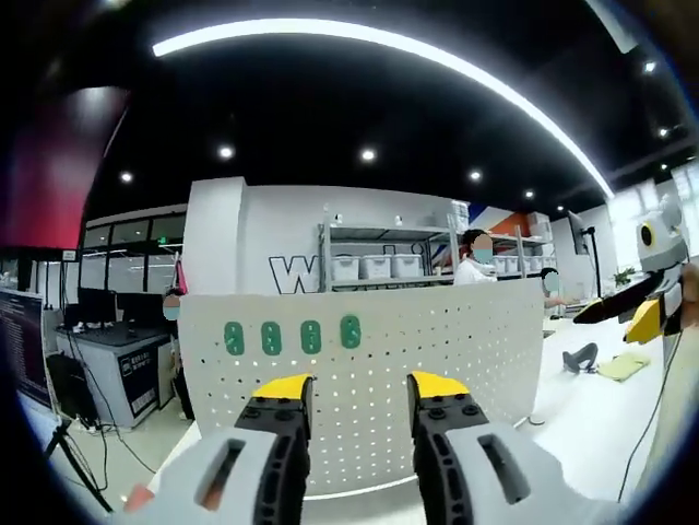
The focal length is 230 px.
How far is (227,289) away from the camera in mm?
2194

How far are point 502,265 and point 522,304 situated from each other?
3040 millimetres

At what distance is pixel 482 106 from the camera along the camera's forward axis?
1.863 metres

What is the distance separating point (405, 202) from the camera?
324.0 centimetres

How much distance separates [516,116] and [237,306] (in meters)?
3.294

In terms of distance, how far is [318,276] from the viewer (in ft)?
9.023

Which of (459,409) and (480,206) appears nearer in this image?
(459,409)

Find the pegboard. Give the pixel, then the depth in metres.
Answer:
(437, 361), 0.326 metres

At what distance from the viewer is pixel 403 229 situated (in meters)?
2.520

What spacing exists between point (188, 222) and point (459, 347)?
2862 millimetres

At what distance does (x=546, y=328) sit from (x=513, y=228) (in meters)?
3.464

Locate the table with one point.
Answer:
(579, 410)

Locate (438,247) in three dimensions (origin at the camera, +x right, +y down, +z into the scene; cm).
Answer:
(120.6, -28.8, 321.2)

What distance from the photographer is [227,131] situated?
2.020 meters

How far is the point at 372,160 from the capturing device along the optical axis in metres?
2.858

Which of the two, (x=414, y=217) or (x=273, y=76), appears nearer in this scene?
(x=273, y=76)

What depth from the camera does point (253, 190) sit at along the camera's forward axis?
2.685 metres

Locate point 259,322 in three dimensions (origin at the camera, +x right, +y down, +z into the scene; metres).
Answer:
(-0.123, 0.070, 0.271)

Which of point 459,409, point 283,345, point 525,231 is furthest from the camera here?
point 525,231
